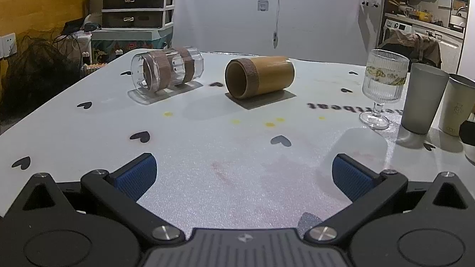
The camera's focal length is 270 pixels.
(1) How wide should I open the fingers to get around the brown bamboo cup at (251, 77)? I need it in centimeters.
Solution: roughly 6.8 centimeters
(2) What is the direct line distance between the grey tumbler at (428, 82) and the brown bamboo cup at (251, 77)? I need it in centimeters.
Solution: About 30.3 centimeters.
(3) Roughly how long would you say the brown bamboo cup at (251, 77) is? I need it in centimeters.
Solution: 13.5 centimeters.
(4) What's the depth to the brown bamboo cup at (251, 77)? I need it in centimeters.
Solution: Looks like 45.5 centimeters.
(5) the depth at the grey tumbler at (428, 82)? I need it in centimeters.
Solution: I'd say 36.2 centimeters.
